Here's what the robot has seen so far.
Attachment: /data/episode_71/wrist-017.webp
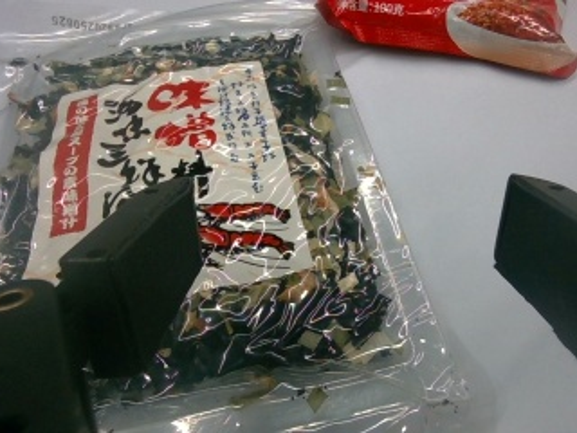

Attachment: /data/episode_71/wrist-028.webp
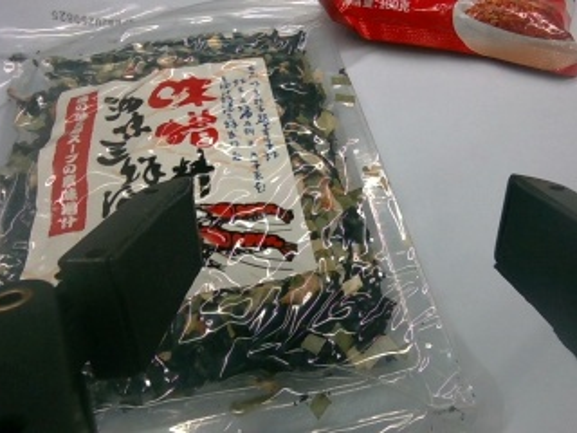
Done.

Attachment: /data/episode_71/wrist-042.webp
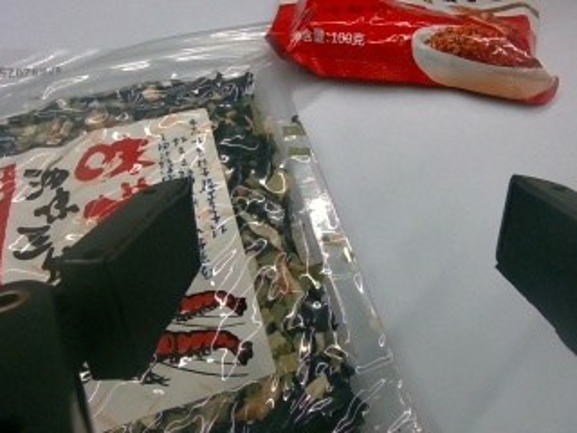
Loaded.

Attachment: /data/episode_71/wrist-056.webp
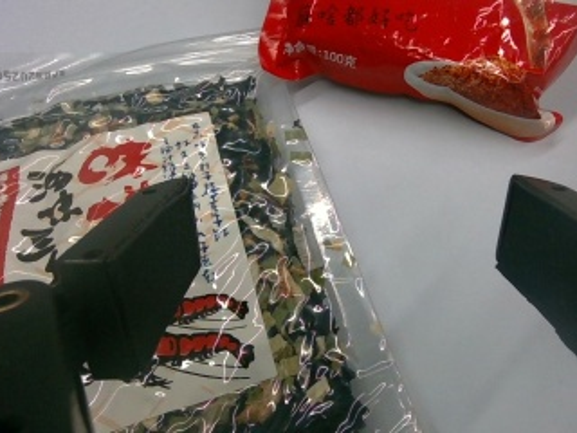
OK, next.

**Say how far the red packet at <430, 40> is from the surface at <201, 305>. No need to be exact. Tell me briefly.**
Best guess: 0.15 m.

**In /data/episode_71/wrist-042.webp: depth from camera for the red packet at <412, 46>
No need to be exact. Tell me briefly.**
It's roughly 0.18 m from the lens.

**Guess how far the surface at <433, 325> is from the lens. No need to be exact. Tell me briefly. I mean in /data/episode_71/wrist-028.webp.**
The surface at <433, 325> sits about 0.13 m away.

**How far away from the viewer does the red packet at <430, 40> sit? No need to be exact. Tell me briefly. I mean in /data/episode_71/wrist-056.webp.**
Close to 0.17 m.

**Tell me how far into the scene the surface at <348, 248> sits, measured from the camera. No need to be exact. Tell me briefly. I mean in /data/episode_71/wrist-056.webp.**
I'd say 0.14 m.

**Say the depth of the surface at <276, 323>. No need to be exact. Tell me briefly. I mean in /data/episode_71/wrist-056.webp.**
About 0.13 m from the camera.

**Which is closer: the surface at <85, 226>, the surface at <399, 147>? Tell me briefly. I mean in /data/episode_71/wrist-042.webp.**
The surface at <85, 226> is nearer.

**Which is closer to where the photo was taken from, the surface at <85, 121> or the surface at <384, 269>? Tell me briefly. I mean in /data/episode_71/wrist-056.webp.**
The surface at <384, 269> is in front.

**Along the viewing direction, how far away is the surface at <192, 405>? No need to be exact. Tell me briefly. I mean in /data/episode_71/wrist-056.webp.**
0.12 m.

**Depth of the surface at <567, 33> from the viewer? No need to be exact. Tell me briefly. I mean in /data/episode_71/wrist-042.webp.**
I'd estimate 0.21 m.

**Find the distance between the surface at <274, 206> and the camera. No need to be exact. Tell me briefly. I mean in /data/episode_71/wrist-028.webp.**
Maybe 0.15 m.

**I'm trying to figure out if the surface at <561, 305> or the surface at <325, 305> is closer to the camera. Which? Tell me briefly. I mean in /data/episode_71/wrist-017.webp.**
The surface at <561, 305> is nearer.

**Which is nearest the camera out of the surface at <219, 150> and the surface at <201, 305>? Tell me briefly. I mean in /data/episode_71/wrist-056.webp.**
The surface at <201, 305> is the nearer one.

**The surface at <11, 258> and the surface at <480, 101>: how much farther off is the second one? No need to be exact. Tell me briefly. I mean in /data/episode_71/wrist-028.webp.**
Around 0.05 m deeper.

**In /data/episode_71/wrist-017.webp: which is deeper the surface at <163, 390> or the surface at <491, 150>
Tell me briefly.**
My answer is the surface at <491, 150>.

